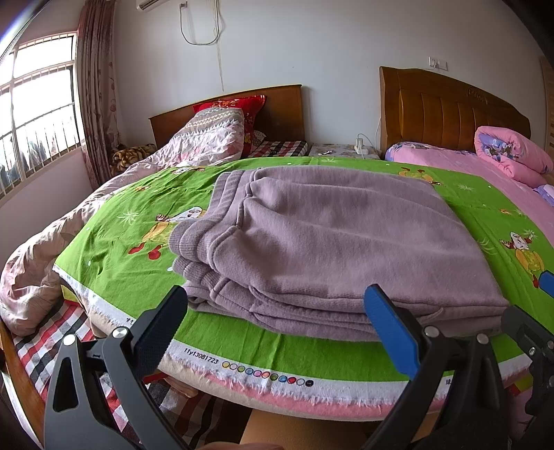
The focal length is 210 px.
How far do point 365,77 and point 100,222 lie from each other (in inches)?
70.38

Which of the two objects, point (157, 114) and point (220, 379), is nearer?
point (220, 379)

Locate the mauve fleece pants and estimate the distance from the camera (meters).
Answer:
(322, 239), 0.177 meters

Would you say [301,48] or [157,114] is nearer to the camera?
[301,48]

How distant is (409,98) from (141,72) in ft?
8.093

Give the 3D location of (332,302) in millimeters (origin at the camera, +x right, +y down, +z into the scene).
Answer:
(35, 47, 126)

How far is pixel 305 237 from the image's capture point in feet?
0.594

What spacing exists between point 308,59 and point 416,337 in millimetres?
1796

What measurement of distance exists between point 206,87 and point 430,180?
1.844 meters

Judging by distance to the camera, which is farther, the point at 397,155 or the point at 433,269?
the point at 397,155

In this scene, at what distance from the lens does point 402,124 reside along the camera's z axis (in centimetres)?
122.6

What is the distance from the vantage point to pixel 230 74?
141.5 cm

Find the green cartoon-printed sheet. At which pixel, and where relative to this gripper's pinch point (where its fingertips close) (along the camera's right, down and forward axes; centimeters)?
[114,249], offset (-28.4, 0.3, 16.6)

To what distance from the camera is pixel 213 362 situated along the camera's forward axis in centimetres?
14.3

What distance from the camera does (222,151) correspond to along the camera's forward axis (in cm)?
112.7

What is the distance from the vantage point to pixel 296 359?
0.468ft

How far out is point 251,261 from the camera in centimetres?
15.3

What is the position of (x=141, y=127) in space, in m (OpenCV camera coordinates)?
(-1.471, -1.096, 1.793)

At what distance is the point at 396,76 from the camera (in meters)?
1.084
